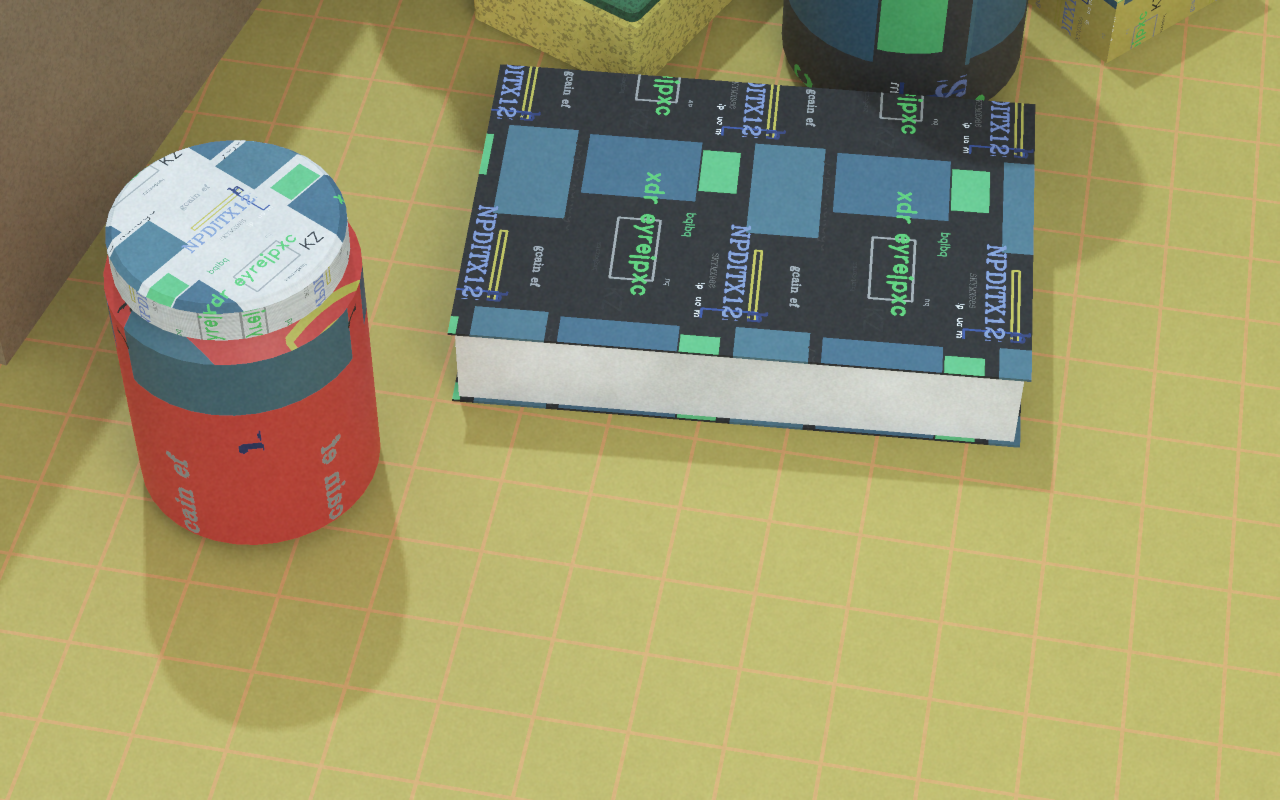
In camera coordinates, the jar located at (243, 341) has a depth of 78 cm.
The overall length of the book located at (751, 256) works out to 18 cm.
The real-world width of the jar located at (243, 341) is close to 7 cm.
